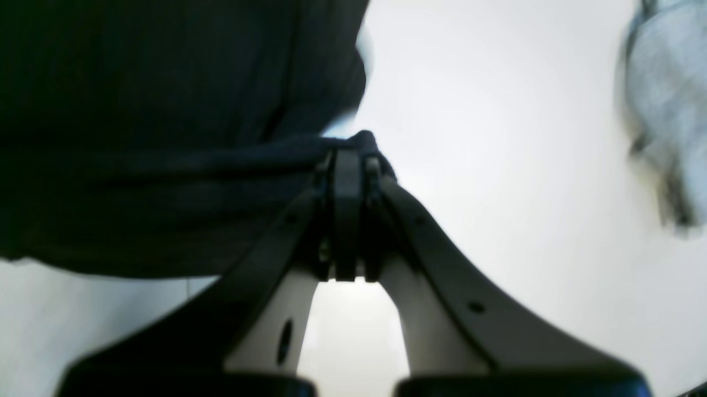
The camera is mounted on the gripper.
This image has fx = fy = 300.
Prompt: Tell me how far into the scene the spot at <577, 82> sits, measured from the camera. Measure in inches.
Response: 11.3 inches

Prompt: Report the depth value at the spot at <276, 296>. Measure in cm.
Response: 6.3 centimeters

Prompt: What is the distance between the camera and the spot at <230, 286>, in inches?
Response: 2.4 inches

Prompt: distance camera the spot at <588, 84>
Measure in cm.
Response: 28.8 centimeters

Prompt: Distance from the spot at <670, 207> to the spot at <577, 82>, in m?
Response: 0.168 meters

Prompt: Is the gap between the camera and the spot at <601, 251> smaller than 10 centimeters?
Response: no

